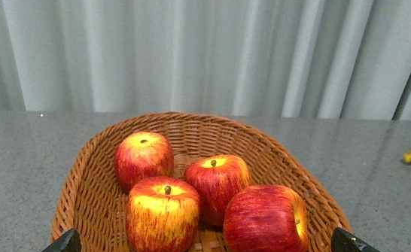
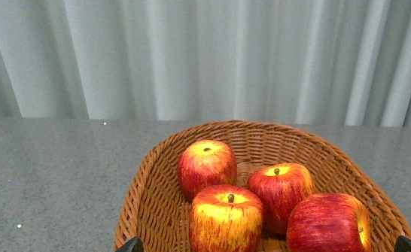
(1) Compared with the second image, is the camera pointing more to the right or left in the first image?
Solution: Right.
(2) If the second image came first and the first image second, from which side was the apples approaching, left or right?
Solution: Right.
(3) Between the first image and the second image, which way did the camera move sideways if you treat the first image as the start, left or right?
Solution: Left.
